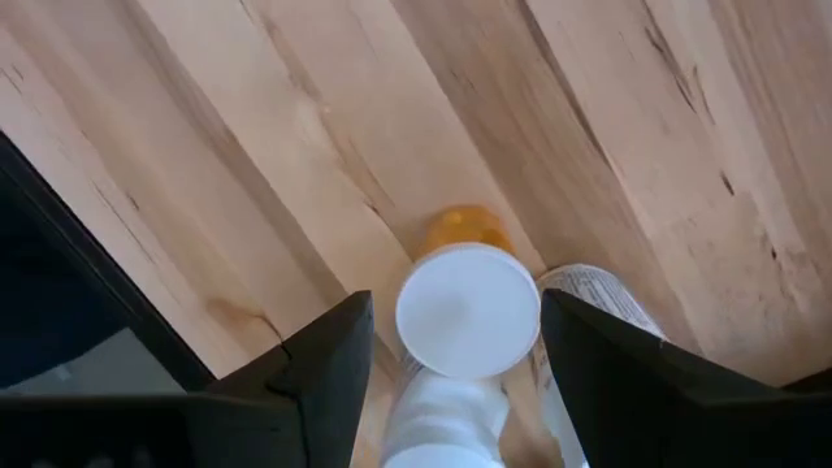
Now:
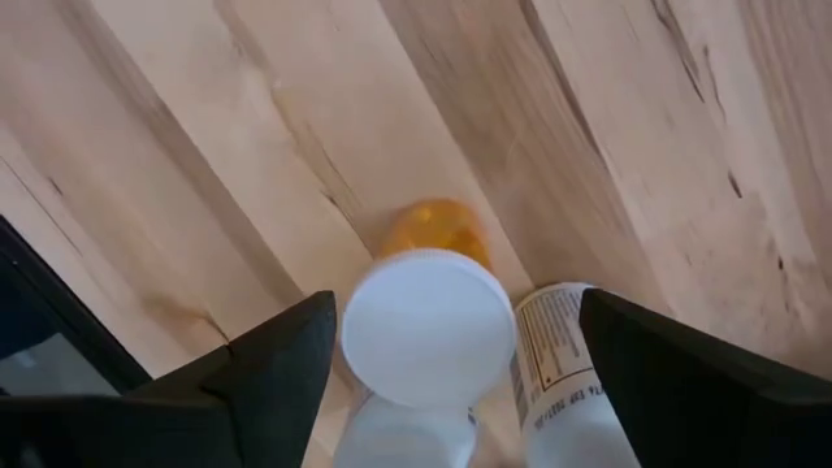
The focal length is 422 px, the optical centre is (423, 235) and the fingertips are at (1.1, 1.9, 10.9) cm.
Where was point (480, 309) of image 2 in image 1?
[510, 291]
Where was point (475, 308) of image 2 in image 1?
[505, 291]
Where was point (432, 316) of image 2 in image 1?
[472, 297]
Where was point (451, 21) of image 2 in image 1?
[473, 50]
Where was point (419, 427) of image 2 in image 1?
[462, 395]
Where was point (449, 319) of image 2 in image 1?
[485, 299]
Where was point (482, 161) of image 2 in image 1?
[502, 168]
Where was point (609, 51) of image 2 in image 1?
[610, 71]
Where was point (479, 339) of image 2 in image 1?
[510, 315]
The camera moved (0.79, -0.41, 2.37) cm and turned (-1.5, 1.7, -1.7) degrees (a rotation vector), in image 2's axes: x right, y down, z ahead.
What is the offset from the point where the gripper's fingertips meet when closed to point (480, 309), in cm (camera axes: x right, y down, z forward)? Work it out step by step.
Same point in image 1: (510, 291)
Lens distortion: small
Without the rotation = (510, 291) rotated by (1.5, -1.7, 1.7) degrees = (495, 282)
Disparity in y = 282 - 309 = -27 px
Pixels from centre = 282 - 235 = 47 px
Depth = (focal length × move down - pixels from centre × move ahead) / disparity = (422 × (-0.41) - 47 × 2.37) / (-27) = (-173.02 - 111.39) / (-27) = -284.41 / (-27) = 10.5 cm
Right of the camera = (x - centre x) × depth / focal length = (480 - 423) × 10.5 / 422 = 1.4 cm
Down from the camera = (y - centre y) × depth / focal length = (309 - 235) × 10.5 / 422 = 1.8 cm
From the fingertips = (right, down, depth) - fingertips = (1.4, 1.8, 10.5) - (1.1, 1.9, 10.9) = (0.3, -0.1, -0.4) cm
Between the fingers? yes
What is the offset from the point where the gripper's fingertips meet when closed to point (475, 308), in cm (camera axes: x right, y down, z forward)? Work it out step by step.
Same point in image 1: (505, 291)
Lens distortion: small
Without the rotation = (505, 291) rotated by (1.5, -1.7, 1.7) degrees = (490, 282)
Disparity in y = 282 - 308 = -26 px
Pixels from centre = 282 - 235 = 47 px
Depth = (focal length × move down - pixels from centre × move ahead) / disparity = (422 × (-0.41) - 47 × 2.37) / (-26) = (-173.02 - 111.39) / (-26) = -284.41 / (-26) = 10.9 cm
Right of the camera = (x - centre x) × depth / focal length = (475 - 423) × 10.9 / 422 = 1.3 cm
Down from the camera = (y - centre y) × depth / focal length = (308 - 235) × 10.9 / 422 = 1.9 cm
From the fingertips = (right, down, depth) - fingertips = (1.3, 1.9, 10.9) - (1.1, 1.9, 10.9) = (0.2, 0.0, 0.0) cm
Between the fingers? yes
